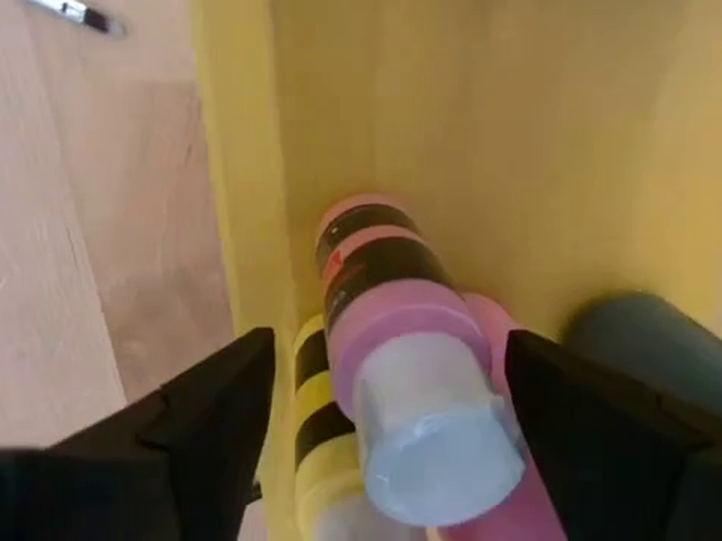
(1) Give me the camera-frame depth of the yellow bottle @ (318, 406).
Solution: About 12.9 cm from the camera.
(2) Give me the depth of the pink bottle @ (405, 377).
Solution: About 8.2 cm from the camera.
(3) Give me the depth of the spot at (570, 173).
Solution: About 16.7 cm from the camera.
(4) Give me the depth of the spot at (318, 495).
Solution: About 11.3 cm from the camera.
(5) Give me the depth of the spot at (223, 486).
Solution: About 7.5 cm from the camera.
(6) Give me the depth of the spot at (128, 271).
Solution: About 16.3 cm from the camera.
